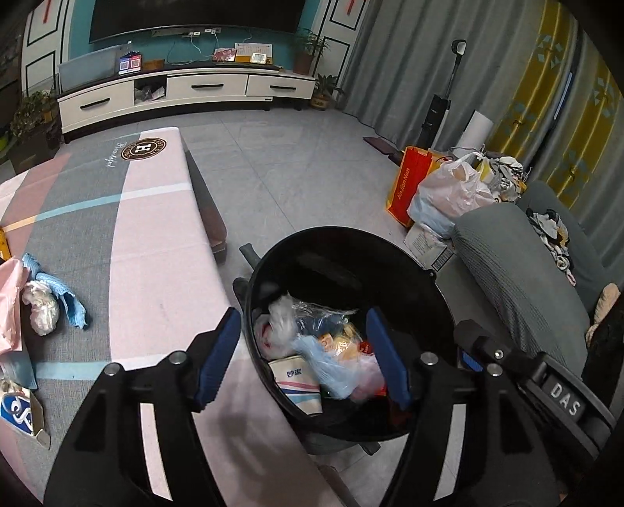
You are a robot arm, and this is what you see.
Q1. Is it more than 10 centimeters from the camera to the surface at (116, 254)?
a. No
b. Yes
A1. b

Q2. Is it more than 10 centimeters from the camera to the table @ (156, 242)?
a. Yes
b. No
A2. a

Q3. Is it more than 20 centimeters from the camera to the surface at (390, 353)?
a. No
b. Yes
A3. a

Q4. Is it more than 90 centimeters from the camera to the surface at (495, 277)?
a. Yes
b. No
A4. b

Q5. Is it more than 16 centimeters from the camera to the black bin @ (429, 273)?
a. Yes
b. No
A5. a

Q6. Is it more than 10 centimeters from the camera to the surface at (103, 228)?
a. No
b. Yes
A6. b

